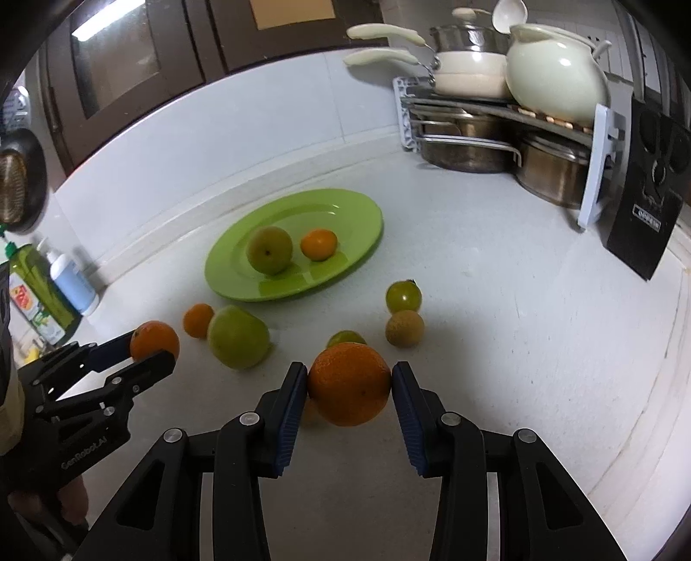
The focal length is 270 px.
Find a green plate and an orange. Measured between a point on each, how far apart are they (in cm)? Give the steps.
Green plate: at (351, 215), depth ≈ 31.6 cm
Orange: at (349, 378), depth ≈ 10.9 cm
Difference in the image plane ≈ 13.4 cm
Depth difference = 31.6 - 10.9 = 20.7 cm
Total distance = √(difference in the image plane² + depth difference²) = √(13.4² + 20.7²) = 24.7 cm
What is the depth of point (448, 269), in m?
0.240
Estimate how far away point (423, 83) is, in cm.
39.6
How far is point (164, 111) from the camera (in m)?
0.285
